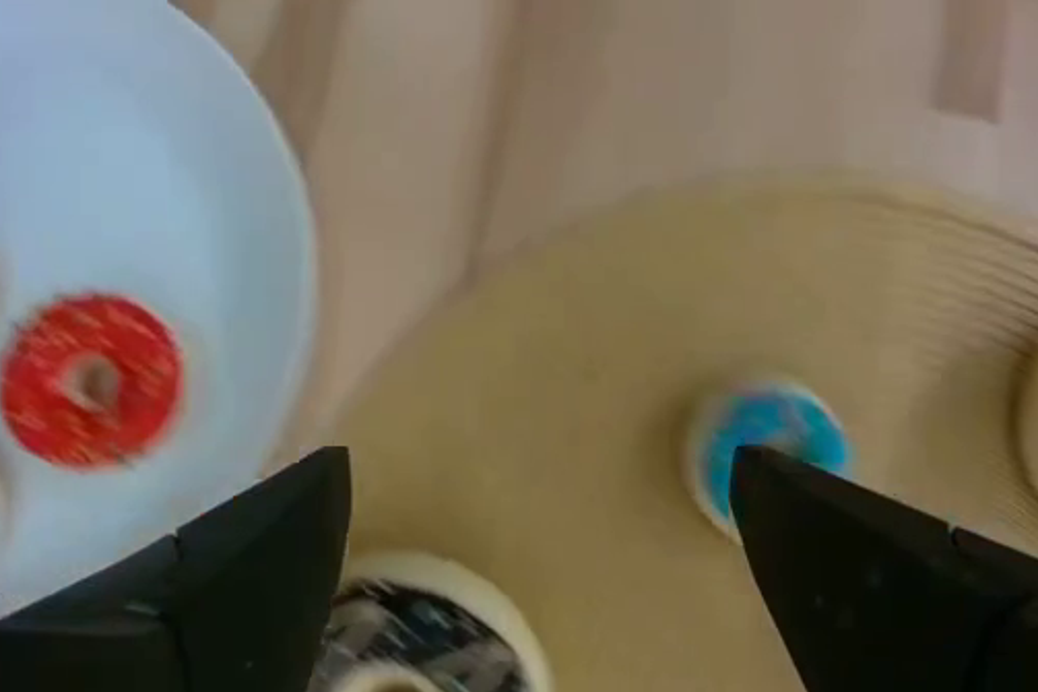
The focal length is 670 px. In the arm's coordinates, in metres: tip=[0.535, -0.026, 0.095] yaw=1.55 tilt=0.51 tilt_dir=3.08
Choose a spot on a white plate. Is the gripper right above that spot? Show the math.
White plate: pixel (58, 116)
Spot straight below the gripper: (523, 481)
Gap right in the image: about -0.143 m
Gap up in the image: about 0.110 m
Image right, in the arm's axes = (cos(yaw), sin(yaw)) = (cos(1.55), sin(1.55)) = (0.021, 1.000)
Image up, in the arm's axes = (-sin(yaw), cos(yaw)) = (-1.000, 0.021)
Move = gap right * image right + gap up * image up = -0.143 * (0.021, 1.000) + 0.110 * (-1.000, 0.021) = (-0.113, -0.141) m
Target = tip + move = (0.535, -0.026) + (-0.113, -0.141) = (0.422, -0.167) m
Distance to move = sqrt((-0.113)^2 + (-0.141)^2) = 0.181 m
Lined up (within 0.02 m)? 0.181 >= 0.02, so no
